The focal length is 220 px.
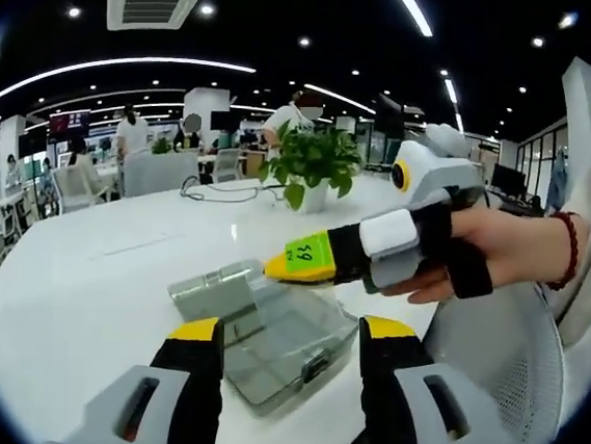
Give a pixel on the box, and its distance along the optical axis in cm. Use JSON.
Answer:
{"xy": [264, 334], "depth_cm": 26.3}

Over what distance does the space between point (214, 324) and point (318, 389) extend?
0.176 metres

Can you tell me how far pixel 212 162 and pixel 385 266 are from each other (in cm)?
335.2

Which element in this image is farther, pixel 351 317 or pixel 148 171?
pixel 148 171

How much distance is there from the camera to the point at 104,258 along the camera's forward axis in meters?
0.366

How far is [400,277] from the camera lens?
0.396 feet

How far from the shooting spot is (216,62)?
344.2cm

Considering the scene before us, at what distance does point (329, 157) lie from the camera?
0.675 m

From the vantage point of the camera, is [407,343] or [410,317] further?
[410,317]

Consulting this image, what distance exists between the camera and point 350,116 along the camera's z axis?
5.449 m

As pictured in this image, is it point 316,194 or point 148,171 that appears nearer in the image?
point 316,194

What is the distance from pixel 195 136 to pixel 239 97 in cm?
250.3

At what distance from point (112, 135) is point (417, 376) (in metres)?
6.661

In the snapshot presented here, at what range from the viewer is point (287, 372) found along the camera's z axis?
0.208m

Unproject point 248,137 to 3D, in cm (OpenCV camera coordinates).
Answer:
(-119.9, -218.1, 529.0)

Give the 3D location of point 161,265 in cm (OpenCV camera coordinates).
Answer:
(-27.7, 9.0, 38.7)

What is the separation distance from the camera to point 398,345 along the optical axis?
73 millimetres

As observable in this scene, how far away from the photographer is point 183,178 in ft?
3.775
